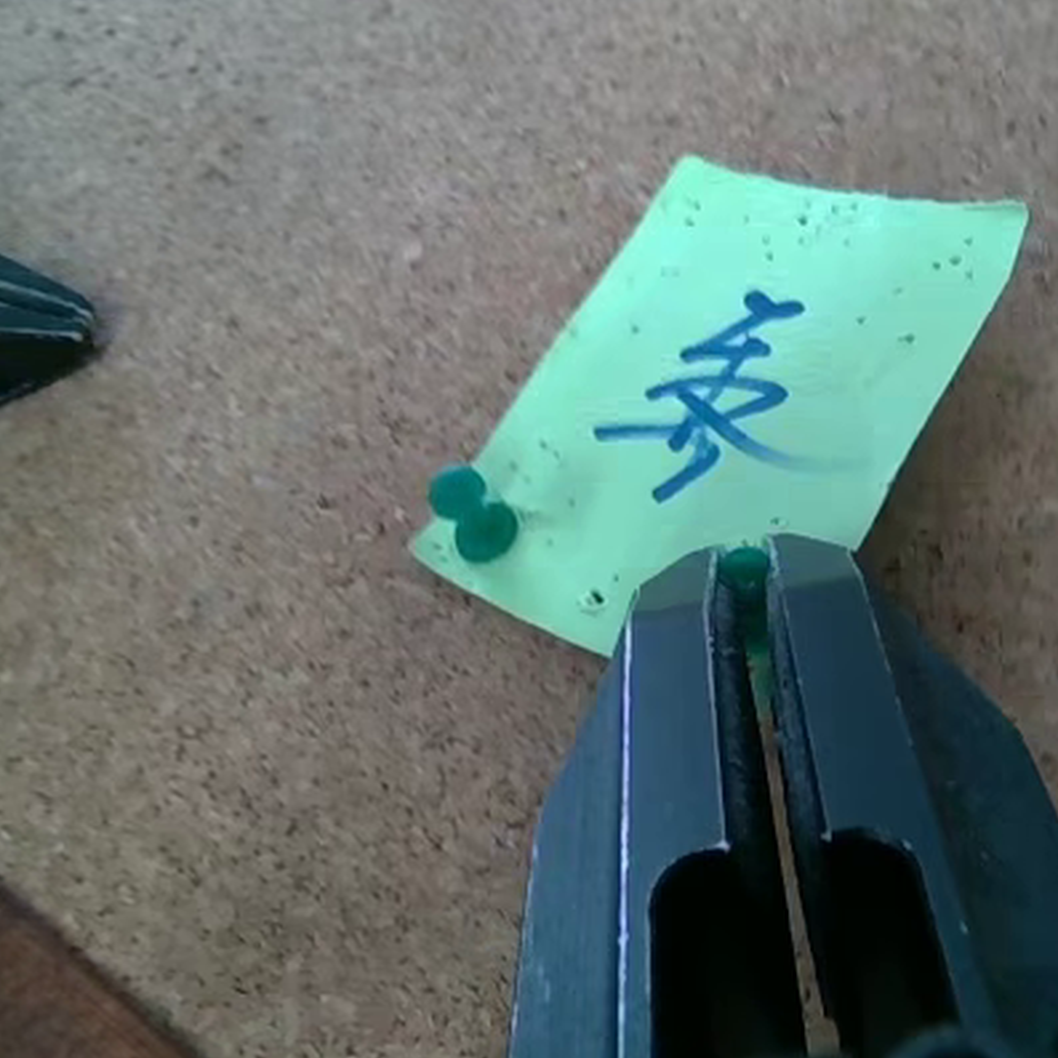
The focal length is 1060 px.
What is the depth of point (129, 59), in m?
0.191
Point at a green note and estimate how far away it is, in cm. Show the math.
Position in the image: (742, 390)
Edges: (569, 639), (879, 195)
Size in pixels = √((879 − 569)² + (639 − 195)²) = 542 px
Physical size ≈ 7.1 cm
Distance = focal length × physical size ÷ size in pixels = 1060 × 7.1 ÷ 542 = 13.9 cm
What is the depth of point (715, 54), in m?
0.172
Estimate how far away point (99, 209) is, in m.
0.173
